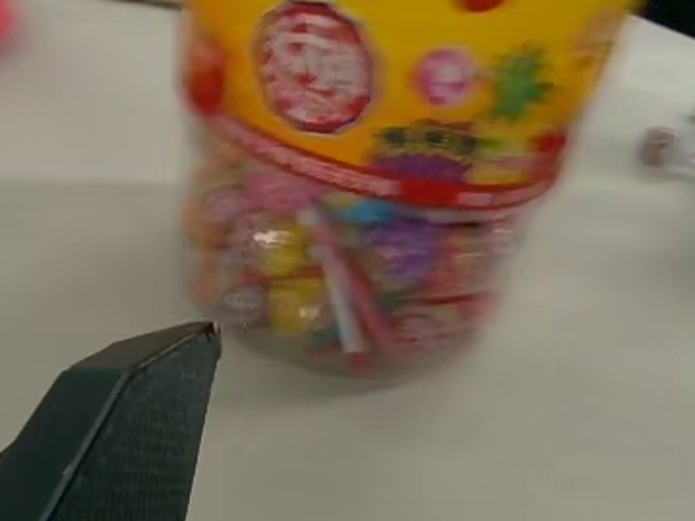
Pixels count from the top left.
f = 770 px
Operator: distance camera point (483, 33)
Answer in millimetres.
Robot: 187 mm
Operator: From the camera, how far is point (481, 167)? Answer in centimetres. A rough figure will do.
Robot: 21 cm
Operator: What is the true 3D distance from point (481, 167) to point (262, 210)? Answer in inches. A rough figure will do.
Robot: 3 in
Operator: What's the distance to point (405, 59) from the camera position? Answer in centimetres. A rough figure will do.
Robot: 19 cm
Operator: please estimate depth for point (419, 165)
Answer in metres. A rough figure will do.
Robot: 0.21 m
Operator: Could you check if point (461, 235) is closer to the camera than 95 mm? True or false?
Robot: false
